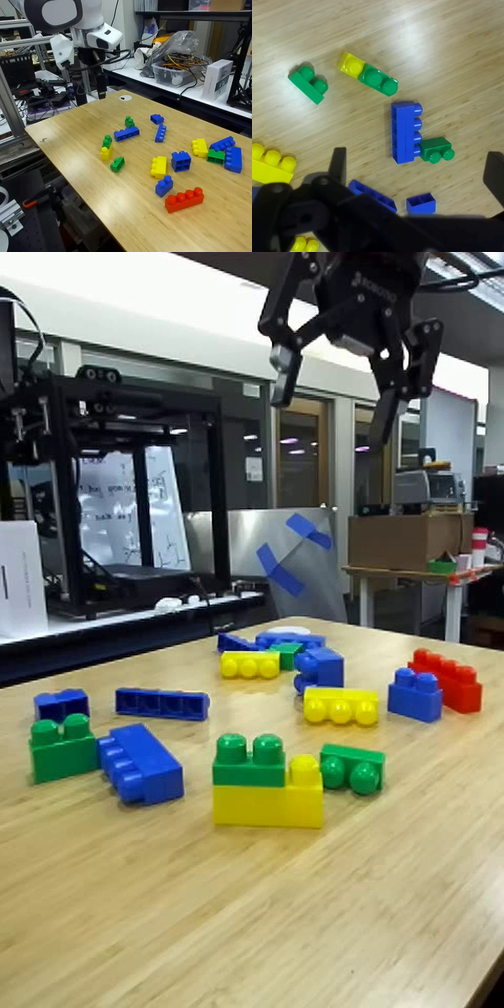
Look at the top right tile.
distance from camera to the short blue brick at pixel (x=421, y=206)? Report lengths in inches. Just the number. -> 24.3
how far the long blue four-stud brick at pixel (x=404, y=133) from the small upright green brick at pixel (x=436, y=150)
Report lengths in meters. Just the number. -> 0.080
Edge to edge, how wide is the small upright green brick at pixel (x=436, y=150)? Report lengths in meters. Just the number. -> 0.065
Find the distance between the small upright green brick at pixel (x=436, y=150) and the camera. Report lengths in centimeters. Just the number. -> 52.9
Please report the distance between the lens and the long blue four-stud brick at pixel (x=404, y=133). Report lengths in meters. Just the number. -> 0.510
